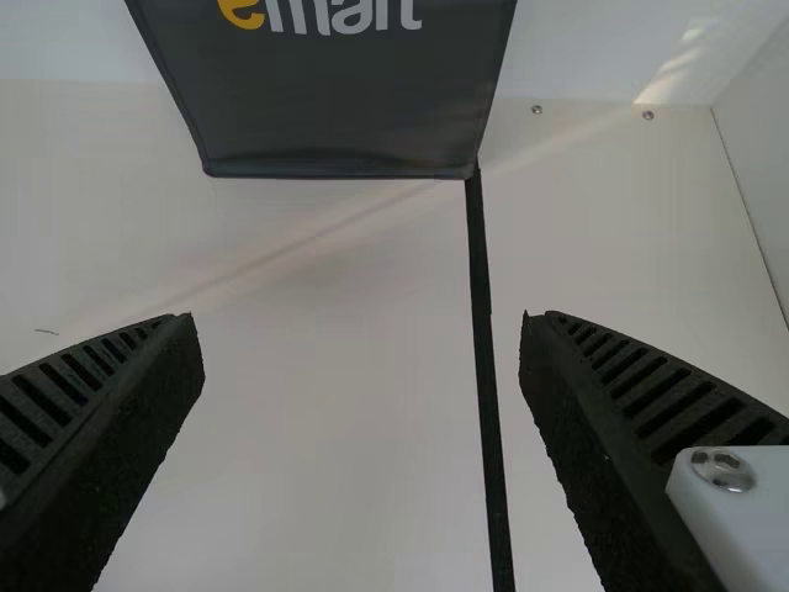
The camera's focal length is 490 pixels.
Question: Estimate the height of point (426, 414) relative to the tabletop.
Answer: 0.0 cm.

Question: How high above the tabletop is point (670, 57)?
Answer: 6.7 cm.

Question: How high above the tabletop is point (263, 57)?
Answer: 15.6 cm.

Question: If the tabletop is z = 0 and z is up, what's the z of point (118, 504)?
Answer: 33.9 cm.

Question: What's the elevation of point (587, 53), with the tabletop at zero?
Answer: 6.5 cm.

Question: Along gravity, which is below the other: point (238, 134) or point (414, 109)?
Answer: Point (238, 134).

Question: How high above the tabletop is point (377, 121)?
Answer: 8.3 cm.

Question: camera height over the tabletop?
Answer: 42.9 cm.

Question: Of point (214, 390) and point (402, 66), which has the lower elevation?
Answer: Point (214, 390).

